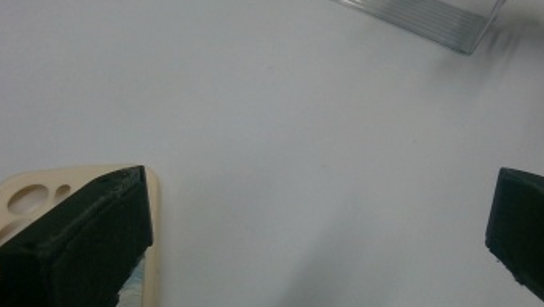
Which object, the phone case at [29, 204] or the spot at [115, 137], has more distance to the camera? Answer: It would be the spot at [115, 137].
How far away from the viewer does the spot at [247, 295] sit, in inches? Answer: I'd estimate 6.7 inches.
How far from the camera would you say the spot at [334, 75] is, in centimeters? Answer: Approximately 28.8 centimeters.
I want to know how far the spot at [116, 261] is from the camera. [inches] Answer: Its depth is about 2.9 inches.
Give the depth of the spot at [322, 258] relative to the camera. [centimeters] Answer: Its depth is about 18.6 centimeters.
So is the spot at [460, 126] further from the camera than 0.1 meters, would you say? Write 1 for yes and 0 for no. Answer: 1
